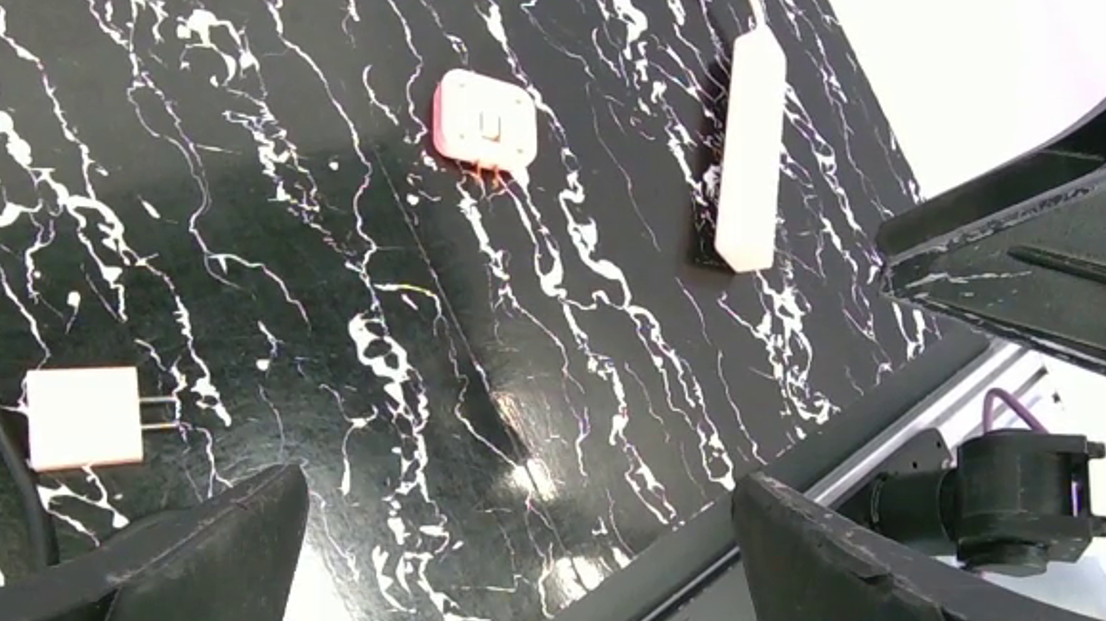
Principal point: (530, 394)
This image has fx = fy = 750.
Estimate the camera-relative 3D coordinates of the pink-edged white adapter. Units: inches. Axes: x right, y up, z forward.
(-1.0, 6.7, 18.3)
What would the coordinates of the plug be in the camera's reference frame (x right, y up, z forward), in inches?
(-7.5, -0.4, 12.5)
